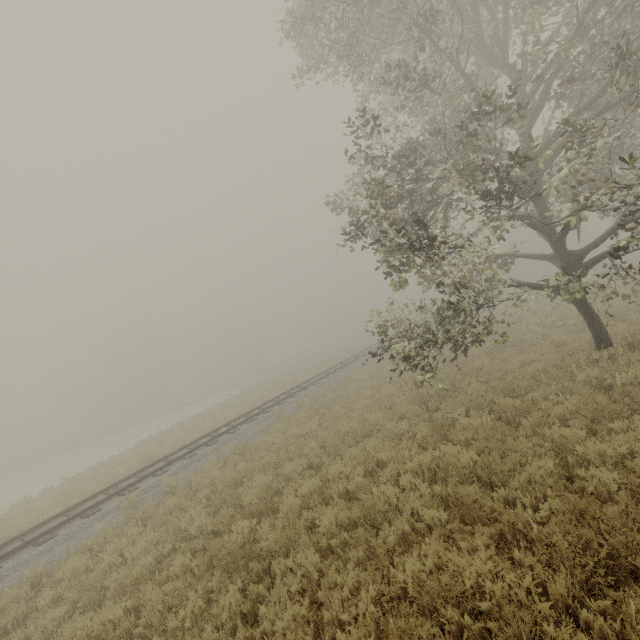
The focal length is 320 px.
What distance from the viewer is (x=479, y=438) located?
737 cm

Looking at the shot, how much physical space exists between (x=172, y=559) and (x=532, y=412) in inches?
340

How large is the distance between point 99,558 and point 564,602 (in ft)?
32.4

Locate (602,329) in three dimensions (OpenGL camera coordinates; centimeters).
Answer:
(845, -28, -957)

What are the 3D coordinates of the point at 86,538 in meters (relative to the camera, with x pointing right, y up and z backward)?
(-6.70, -6.27, -9.19)

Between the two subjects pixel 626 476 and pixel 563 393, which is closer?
pixel 626 476

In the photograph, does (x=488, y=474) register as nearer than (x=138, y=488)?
Yes

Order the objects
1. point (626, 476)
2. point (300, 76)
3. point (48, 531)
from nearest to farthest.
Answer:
point (626, 476), point (48, 531), point (300, 76)

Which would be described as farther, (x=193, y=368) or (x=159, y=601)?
(x=193, y=368)

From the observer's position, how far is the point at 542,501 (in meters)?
4.64

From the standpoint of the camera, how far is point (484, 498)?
532cm

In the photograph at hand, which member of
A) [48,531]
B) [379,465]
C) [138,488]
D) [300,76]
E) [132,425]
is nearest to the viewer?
[379,465]

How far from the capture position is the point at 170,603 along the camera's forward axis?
18.5 ft

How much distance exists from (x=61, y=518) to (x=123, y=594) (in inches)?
289

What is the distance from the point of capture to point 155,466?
46.5 ft

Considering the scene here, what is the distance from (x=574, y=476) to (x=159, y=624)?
7146mm

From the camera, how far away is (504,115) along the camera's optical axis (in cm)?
992

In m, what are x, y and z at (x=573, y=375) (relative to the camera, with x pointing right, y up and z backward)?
(6.84, -1.50, -8.63)

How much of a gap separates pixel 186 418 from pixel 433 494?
27466mm

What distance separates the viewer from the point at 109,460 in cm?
2216
